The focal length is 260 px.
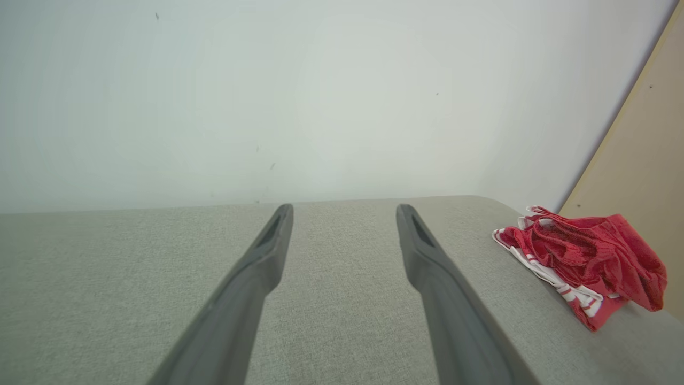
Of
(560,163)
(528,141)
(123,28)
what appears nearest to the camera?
(123,28)

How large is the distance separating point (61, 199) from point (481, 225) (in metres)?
0.73

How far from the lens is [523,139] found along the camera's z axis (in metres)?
0.80

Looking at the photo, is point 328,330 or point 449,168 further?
point 449,168

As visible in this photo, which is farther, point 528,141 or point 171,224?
point 528,141

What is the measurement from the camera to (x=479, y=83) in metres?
0.64

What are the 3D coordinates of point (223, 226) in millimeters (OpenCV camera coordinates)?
(-146, 54, 324)

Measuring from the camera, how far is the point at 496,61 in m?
0.63

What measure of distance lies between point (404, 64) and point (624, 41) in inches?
33.13

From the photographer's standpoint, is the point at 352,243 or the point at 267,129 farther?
the point at 267,129

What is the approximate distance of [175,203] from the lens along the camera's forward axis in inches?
19.80

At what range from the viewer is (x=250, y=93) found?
0.47 meters

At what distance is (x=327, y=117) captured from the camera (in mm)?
541

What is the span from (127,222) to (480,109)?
775mm

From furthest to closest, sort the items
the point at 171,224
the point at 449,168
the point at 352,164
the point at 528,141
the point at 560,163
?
the point at 560,163
the point at 528,141
the point at 449,168
the point at 352,164
the point at 171,224

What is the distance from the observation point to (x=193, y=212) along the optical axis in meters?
0.35

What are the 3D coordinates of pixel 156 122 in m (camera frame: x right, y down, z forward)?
(-0.312, -0.104, 0.434)

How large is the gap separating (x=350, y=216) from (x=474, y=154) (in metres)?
0.53

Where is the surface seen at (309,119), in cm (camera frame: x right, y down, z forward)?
(-6.3, -13.1, 52.9)

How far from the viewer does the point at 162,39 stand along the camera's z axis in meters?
0.39

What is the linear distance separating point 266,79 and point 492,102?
586mm

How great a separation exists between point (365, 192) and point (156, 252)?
18.71 inches

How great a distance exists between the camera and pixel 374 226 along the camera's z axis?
382mm
